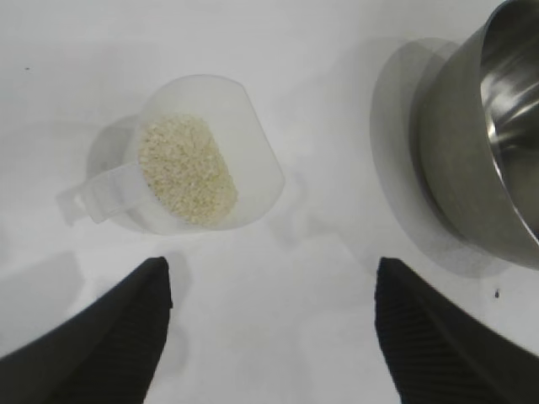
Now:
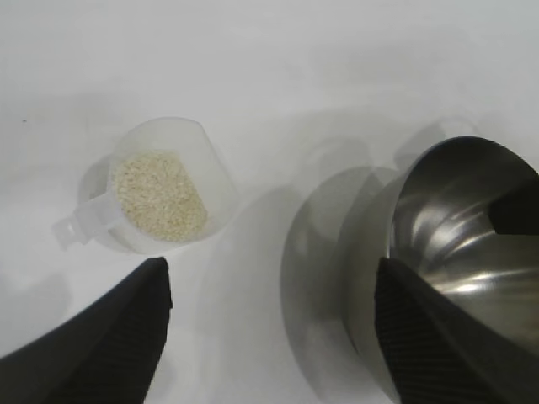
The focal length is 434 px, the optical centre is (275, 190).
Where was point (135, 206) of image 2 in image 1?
[156, 180]
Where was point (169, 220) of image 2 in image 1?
[195, 199]
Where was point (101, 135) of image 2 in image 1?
[117, 94]
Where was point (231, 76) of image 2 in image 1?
[265, 35]
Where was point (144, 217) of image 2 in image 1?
[167, 194]
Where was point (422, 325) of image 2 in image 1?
on the gripper
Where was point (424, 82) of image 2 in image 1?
hidden
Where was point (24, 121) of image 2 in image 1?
[29, 72]
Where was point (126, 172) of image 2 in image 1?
[148, 139]
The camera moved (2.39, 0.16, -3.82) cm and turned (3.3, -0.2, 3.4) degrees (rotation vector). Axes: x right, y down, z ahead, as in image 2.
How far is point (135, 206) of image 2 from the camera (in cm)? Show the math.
Match in image 1: (156, 180)
Lens distortion: small
Without the rotation = (156, 180) rotated by (-3.3, 0.2, -3.4) degrees = (158, 212)
Parallax in x = 158 - 135 = 23 px
Pixels from centre = 158 - 275 = -117 px
Depth = (focal length * move right - pixels from centre * move ahead) / parallax = (434 * 2.39 - (-117) * (-3.82)) / 23 = (1037.26 - 446.94) / 23 = 590.32 / 23 = 25.7 cm
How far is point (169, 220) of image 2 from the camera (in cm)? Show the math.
Match in image 1: (195, 199)
Lens distortion: small
Without the rotation = (195, 199) rotated by (-3.3, 0.2, -3.4) degrees = (198, 229)
Parallax in x = 198 - 169 = 29 px
Pixels from centre = 198 - 275 = -77 px
Depth = (focal length * move right - pixels from centre * move ahead) / parallax = (434 * 2.39 - (-77) * (-3.82)) / 29 = (1037.26 - 294.14) / 29 = 743.12 / 29 = 25.6 cm
